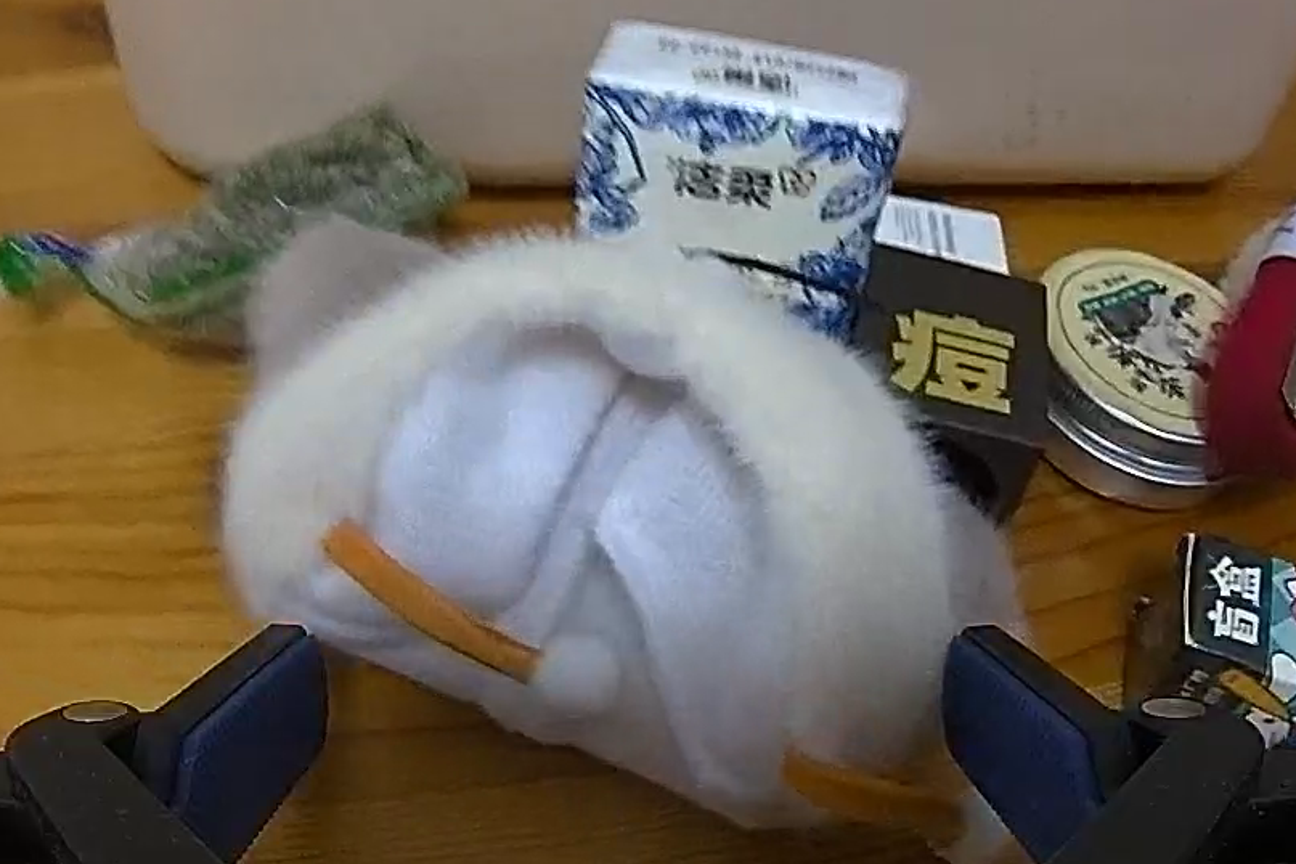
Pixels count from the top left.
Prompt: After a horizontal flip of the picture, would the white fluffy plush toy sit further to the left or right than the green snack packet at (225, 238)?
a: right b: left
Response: b

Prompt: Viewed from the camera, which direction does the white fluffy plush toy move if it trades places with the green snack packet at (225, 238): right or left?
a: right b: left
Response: b

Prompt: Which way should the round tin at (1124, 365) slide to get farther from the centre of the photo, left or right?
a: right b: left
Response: a

